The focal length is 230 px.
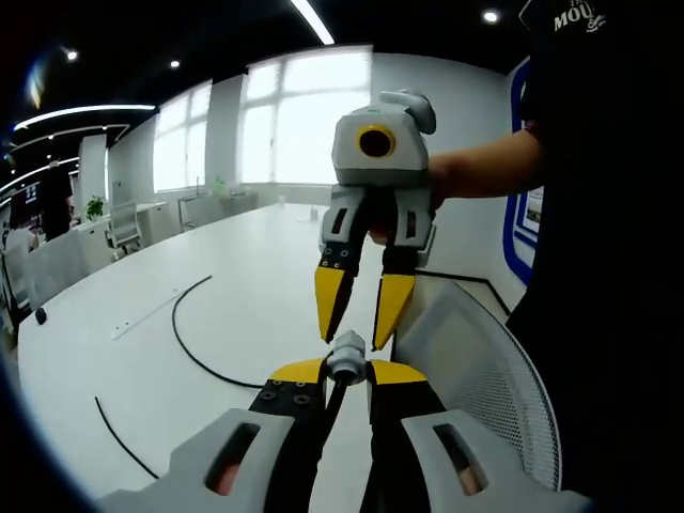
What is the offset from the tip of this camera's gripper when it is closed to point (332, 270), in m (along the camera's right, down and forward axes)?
(-0.012, -0.050, 0.040)

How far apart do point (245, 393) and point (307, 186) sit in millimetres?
2609

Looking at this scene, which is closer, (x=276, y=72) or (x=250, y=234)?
(x=250, y=234)

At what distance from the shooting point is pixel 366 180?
0.18 metres

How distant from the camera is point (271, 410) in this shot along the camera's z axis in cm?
6.5

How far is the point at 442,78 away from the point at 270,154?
92.30 inches

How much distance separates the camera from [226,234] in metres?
1.11

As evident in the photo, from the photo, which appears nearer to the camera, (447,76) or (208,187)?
(447,76)

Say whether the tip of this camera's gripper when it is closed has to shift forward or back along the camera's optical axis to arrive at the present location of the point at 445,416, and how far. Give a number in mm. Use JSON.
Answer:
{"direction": "back", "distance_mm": 60}

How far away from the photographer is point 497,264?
2172 mm

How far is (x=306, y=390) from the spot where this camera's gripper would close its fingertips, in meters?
0.04

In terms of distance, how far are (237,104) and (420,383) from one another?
369.2cm

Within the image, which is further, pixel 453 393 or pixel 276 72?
pixel 276 72

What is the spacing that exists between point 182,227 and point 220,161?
4.008ft

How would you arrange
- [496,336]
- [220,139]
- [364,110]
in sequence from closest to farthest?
[364,110] < [496,336] < [220,139]

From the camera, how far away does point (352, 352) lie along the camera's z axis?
10.9cm

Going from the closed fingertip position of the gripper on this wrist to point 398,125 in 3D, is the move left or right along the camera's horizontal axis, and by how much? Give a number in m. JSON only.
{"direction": "right", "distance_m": 0.033}

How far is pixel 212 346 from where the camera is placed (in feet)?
1.22

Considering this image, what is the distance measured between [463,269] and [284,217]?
2.07 meters

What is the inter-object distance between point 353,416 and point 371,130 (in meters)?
0.34

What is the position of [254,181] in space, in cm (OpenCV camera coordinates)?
(-126.9, -109.0, 285.8)

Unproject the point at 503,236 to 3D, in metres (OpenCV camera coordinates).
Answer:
(1.731, -0.243, 2.028)

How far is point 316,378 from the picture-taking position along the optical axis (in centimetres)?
8.7

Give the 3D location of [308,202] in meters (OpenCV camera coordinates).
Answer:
(-0.456, -0.692, 2.691)

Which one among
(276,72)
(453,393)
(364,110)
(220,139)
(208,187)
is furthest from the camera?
(208,187)

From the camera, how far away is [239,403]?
0.27 metres

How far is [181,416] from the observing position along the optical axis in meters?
0.21
